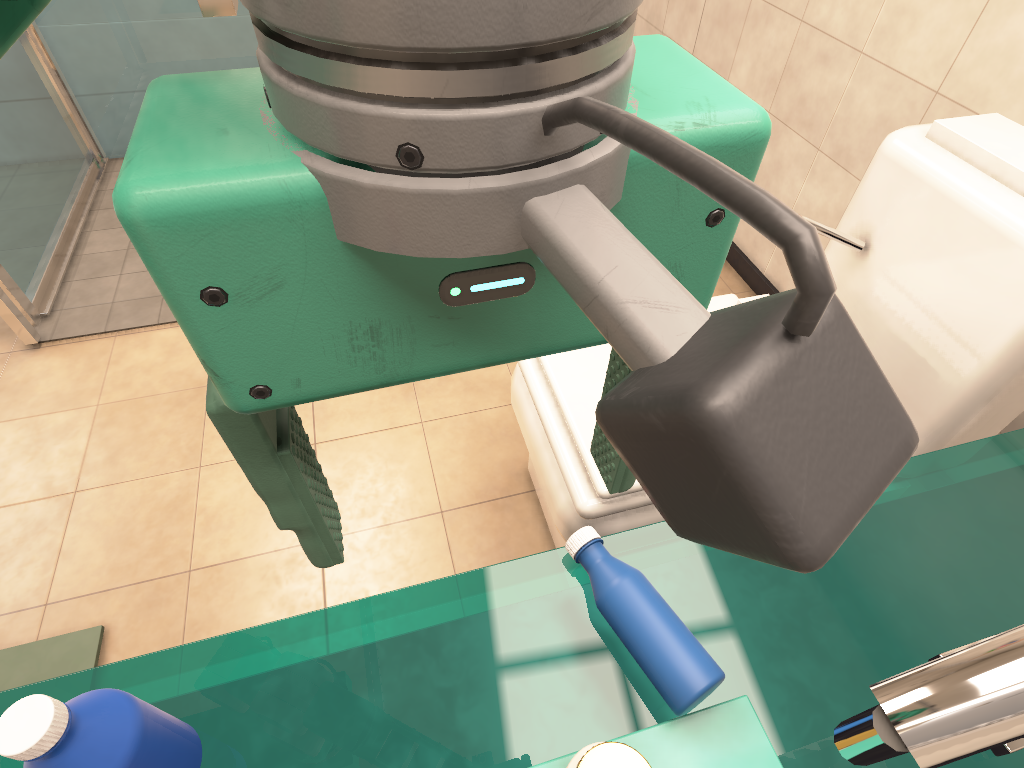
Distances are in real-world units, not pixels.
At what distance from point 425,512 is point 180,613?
65.8cm

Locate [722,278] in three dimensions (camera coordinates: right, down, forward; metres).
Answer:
(0.897, -0.449, 2.401)

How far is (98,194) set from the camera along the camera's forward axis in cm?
269.3

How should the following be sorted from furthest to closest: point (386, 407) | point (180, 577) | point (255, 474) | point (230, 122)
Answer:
1. point (386, 407)
2. point (180, 577)
3. point (255, 474)
4. point (230, 122)

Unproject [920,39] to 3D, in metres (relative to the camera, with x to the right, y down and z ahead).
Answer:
(1.094, -0.922, 1.509)

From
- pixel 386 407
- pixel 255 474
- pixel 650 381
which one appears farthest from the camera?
pixel 386 407

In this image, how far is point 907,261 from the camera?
1131mm

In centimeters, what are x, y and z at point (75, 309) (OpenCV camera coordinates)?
(-166.7, -28.5, 215.3)

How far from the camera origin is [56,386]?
1.91m

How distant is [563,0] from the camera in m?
0.07

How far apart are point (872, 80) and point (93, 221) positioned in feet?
10.12

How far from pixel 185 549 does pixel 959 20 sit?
2.43 meters

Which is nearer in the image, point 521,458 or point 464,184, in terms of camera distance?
point 464,184

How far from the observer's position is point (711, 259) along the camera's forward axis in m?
0.12

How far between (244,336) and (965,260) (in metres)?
1.28

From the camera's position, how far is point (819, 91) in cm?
185.9

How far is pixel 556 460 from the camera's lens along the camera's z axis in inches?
42.43

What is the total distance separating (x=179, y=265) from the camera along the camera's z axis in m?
0.09

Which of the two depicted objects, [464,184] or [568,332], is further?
[568,332]

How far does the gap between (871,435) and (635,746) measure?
52.0 centimetres

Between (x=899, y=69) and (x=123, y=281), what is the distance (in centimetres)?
277.9

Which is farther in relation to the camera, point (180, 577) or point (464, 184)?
point (180, 577)

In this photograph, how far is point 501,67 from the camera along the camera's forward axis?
0.241 feet
